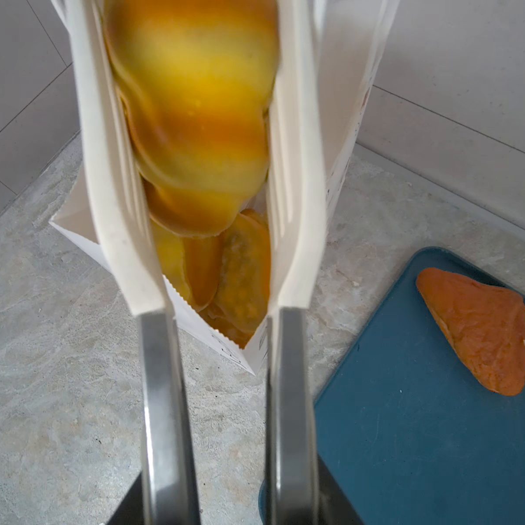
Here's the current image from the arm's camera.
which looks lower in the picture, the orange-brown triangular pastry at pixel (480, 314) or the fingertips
the fingertips
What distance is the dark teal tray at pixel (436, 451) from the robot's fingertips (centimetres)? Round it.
35cm
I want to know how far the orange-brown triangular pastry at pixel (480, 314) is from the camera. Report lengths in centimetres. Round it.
32cm
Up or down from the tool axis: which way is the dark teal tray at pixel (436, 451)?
down
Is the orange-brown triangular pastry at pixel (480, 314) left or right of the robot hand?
right
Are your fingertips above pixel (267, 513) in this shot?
yes
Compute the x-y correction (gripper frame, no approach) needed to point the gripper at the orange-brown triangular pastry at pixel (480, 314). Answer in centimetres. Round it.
right 28cm, then down 8cm
